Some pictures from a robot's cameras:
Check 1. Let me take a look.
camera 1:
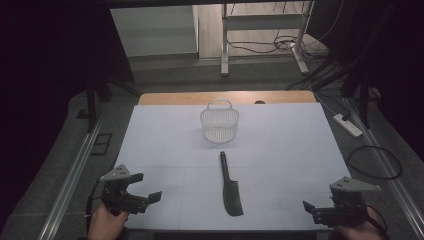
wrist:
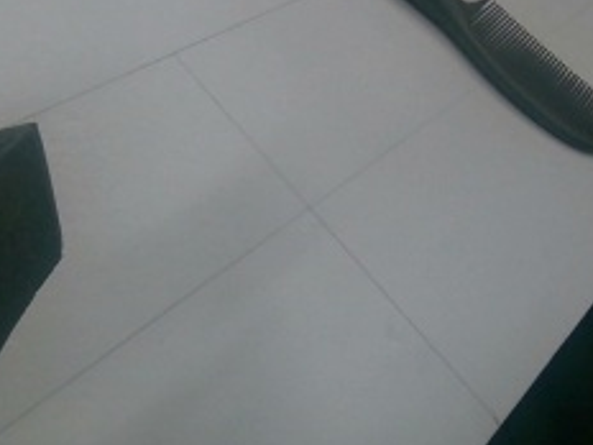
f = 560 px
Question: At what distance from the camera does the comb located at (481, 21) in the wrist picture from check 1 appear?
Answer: 29.7 cm

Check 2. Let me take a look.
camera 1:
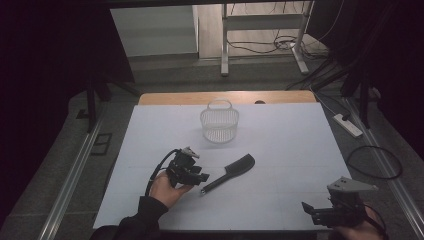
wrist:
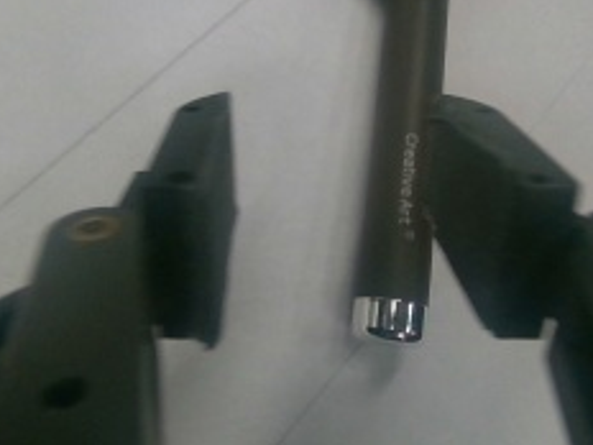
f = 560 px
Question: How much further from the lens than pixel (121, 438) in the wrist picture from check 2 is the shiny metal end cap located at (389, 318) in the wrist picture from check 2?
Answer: 8.7 cm

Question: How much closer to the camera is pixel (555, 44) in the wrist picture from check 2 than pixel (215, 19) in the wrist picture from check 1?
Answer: 7.5 cm

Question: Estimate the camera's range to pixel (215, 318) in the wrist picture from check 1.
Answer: 19.8 cm

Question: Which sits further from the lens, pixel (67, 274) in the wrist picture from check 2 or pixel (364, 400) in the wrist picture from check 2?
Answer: pixel (364, 400) in the wrist picture from check 2

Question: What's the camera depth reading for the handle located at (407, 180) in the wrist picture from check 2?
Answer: 14.6 cm

